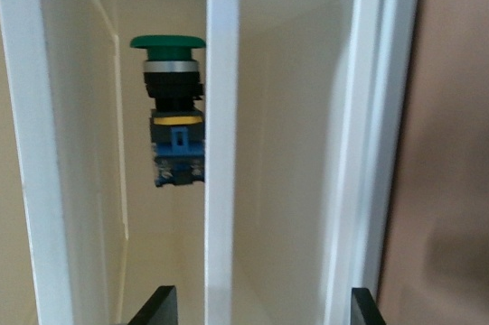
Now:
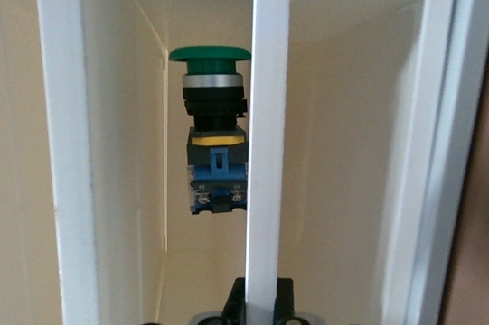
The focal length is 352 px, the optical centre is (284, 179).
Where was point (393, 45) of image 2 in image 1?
[330, 36]
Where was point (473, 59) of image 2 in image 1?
[399, 49]
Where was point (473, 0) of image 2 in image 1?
out of view
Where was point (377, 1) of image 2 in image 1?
out of view
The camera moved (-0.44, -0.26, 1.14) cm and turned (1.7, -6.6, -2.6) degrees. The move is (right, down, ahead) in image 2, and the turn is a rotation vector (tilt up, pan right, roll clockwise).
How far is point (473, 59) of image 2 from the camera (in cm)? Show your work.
In image 1: (399, 49)
Lens distortion: small
With the camera's turn undone = (399, 49) rotated by (-1.7, 6.6, 2.6) degrees = (450, 61)
Shift in x = 450 - 473 = -23 px
Pixels from centre = 450 - 284 = 166 px
Depth = (focal length * move right - pixels from centre * move ahead) / shift = (352 * (-0.44) - 166 * 1.14) / (-23) = (-154.88 - 189.24) / (-23) = -344.12 / (-23) = 15.0 cm
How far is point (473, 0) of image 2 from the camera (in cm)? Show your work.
In image 1: out of view, so can't triangulate
Depth: about 13.6 cm
